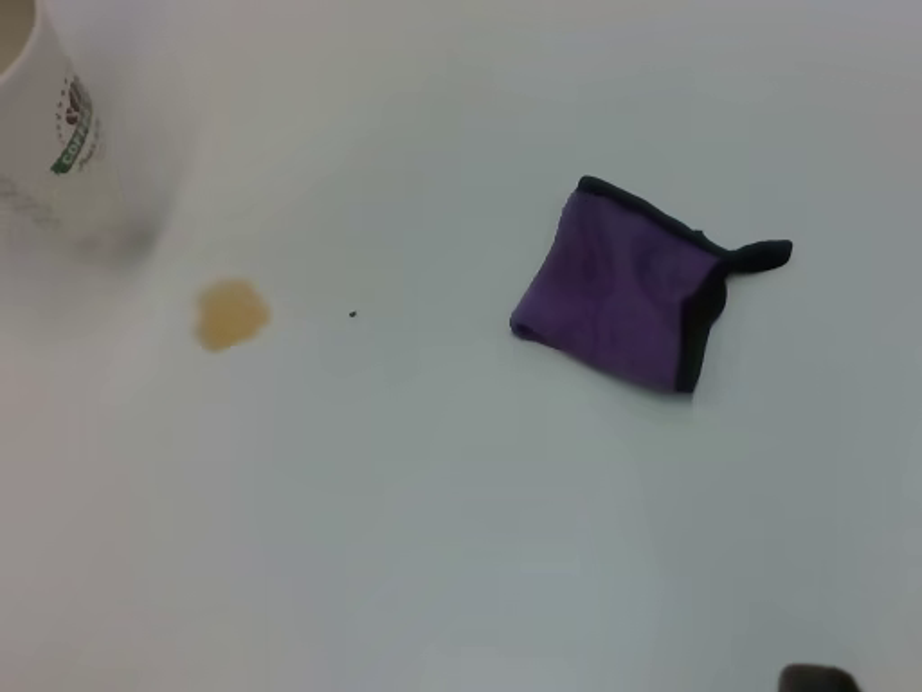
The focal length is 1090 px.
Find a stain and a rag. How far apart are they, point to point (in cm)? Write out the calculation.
Stain: at (231, 318), depth ≈ 59.5 cm
Rag: at (632, 307), depth ≈ 59.2 cm
Gap in the image plane ≈ 21.7 cm
Depth gap = 59.5 - 59.2 = 0.3 cm
Total distance = sqrt(gap in the image plane^2 + depth gap^2) = sqrt(21.7^2 + 0.3^2) = 21.7 cm
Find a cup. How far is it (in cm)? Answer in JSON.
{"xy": [51, 137], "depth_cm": 52.2}
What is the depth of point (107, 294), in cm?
60.1
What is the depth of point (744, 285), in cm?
61.2
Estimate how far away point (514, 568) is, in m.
0.523
